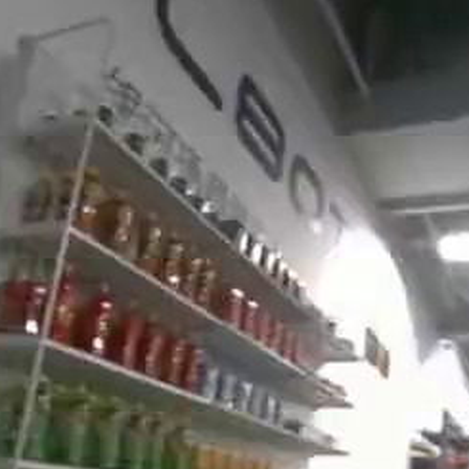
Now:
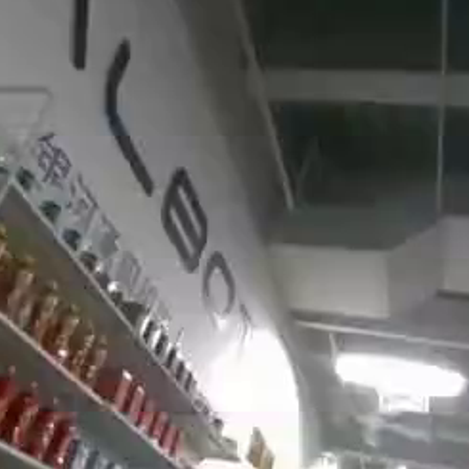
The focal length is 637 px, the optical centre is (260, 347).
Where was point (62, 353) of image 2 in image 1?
[174, 280]
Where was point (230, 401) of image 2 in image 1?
[338, 303]
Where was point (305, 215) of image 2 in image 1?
[380, 95]
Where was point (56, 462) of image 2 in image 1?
[190, 385]
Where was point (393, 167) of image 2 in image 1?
[468, 19]
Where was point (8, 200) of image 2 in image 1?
[95, 140]
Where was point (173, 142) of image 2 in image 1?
[233, 48]
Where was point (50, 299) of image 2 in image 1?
[153, 231]
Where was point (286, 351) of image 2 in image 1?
[384, 242]
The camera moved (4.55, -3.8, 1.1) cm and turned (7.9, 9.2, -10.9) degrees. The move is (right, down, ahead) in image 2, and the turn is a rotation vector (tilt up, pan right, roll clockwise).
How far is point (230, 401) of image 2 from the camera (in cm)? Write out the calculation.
In image 1: (338, 303)
Lens distortion: small
With the camera's turn undone = (338, 303) rotated by (-7.9, -9.2, 10.9) degrees = (234, 396)
Parallax in y = 396 - 401 = -5 px, too small to triangulate
Estimated depth ~ 498.8 cm
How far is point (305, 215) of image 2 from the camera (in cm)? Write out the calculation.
In image 1: (380, 95)
Lens distortion: small
With the camera's turn undone = (380, 95) rotated by (-7.9, -9.2, 10.9) degrees = (308, 212)
Parallax in x = 308 - 305 = 3 px, too small to triangulate
Estimated depth ~ 517.2 cm
